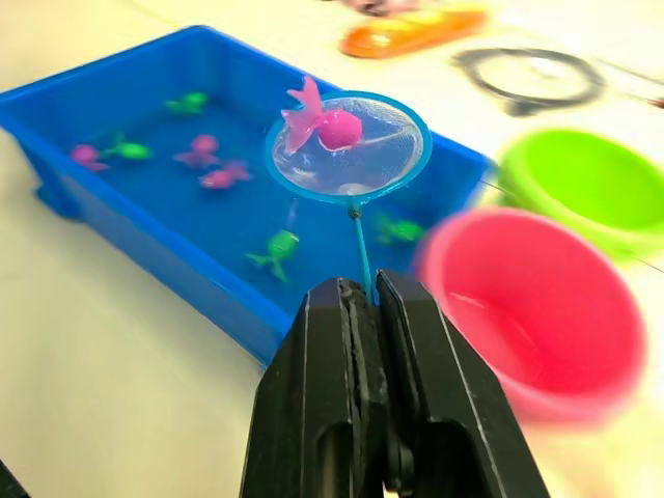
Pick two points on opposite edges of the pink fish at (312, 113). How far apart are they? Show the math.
Actual size ≈ 3.1 cm
Edges: (283, 115), (348, 112)
Size in the image = √((348 - 283)² + (115 - 112)²) = 65 px
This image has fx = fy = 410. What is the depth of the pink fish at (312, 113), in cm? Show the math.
Distance = focal length · actual size / size in the image = 410 · 3.1 / 65 = 19.6 cm
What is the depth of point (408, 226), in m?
0.299
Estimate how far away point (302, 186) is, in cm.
17.0
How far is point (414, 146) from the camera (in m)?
0.173
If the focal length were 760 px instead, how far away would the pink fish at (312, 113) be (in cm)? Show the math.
Distance = focal length · actual size / size in the image = 760 · 3.1 / 65 = 36.2 cm
